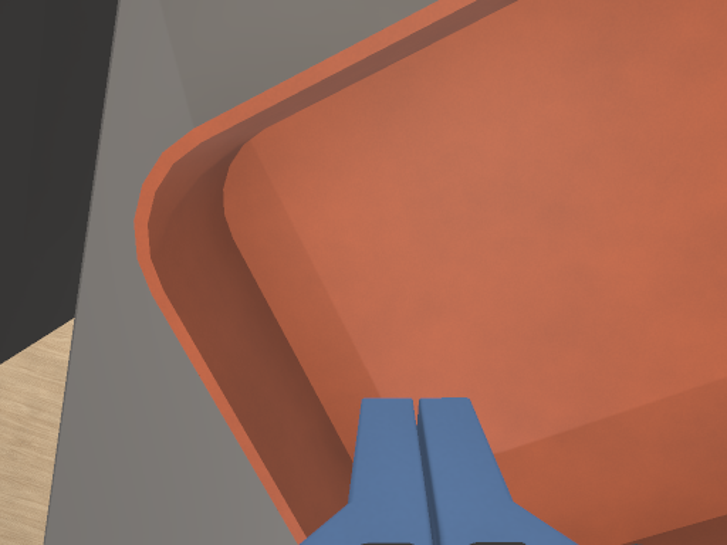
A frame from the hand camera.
Question: Camera-to-bin at column 473, row 257 range?
Answer: 23.3 centimetres

Question: Work out how far the surface at column 582, row 172 is from the camera's viewpoint.
Answer: 21.9 centimetres

Question: Taking depth into account, what's the distance between the bin at column 473, row 257 and the surface at column 426, row 90?
Answer: 6.7 centimetres

Question: What distance separates the surface at column 156, row 393 from the camera?
Answer: 27.0 centimetres

Question: What is the true 3D distance from the surface at column 521, row 186 to the surface at column 411, row 105?
Answer: 5.2 centimetres

Question: Camera-to-surface at column 411, row 105 range?
Answer: 21.8 centimetres

